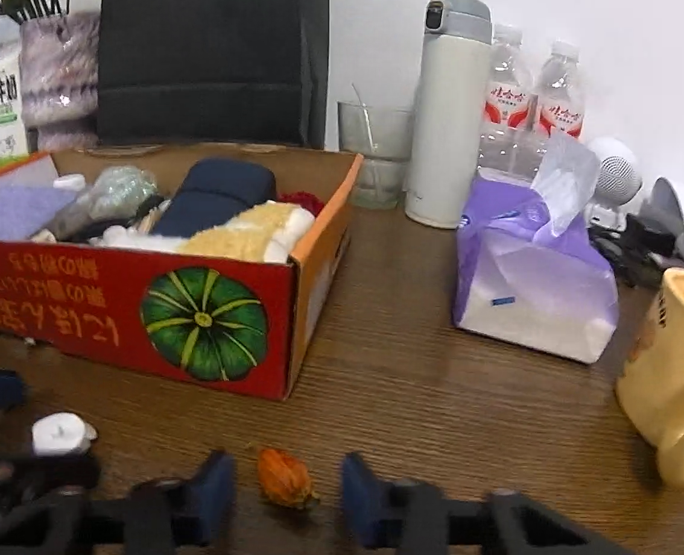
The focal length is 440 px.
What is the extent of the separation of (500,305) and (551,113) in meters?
0.309

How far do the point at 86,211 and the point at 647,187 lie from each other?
636 millimetres

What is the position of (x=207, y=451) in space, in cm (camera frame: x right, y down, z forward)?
(-5.4, 7.0, 16.6)

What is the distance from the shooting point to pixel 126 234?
236mm

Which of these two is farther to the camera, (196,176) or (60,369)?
(196,176)

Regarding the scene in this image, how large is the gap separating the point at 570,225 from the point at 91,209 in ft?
1.202

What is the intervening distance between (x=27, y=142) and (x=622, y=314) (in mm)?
733

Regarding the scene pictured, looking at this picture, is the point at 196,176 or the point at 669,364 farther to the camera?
the point at 196,176

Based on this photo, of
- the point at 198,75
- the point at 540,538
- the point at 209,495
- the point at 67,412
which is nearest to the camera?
the point at 540,538

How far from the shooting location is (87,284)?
0.178m

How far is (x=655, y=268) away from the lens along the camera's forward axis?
437 millimetres

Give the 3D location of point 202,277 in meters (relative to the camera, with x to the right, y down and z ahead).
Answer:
(-0.053, -0.001, 0.169)

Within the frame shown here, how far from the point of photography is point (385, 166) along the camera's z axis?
45.4cm

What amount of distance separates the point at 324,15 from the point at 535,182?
11.80 inches

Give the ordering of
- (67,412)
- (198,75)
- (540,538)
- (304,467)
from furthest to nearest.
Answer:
(198,75)
(67,412)
(304,467)
(540,538)

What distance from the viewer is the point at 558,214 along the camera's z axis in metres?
0.247

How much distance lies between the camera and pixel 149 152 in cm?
38.1

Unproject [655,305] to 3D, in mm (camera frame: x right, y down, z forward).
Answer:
(177, 6, 207)

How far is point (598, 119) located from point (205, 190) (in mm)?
462

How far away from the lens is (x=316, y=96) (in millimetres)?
459

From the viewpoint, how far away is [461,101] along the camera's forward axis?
1.247 feet

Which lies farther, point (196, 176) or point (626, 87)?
point (626, 87)

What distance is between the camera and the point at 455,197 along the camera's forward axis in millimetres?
423
